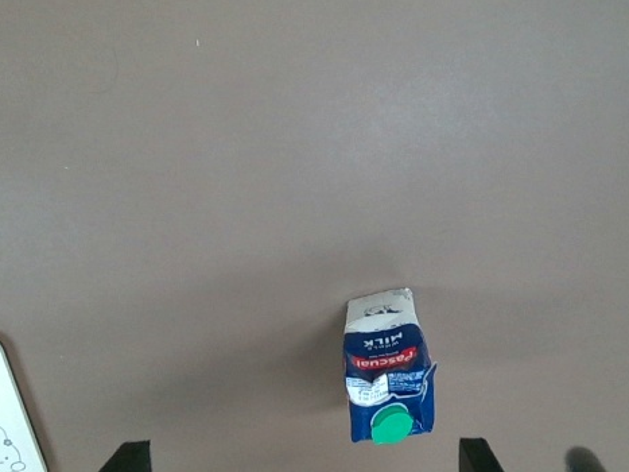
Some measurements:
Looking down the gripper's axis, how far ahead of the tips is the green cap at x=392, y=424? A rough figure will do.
In the pointing direction, the distance still to close between the jaws and the green cap at x=392, y=424 is 0.24 m.
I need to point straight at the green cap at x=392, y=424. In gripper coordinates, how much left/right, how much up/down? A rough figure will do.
The sideways and vertical offset from the gripper's axis to the green cap at x=392, y=424 is 0.05 m right and 0.10 m down.
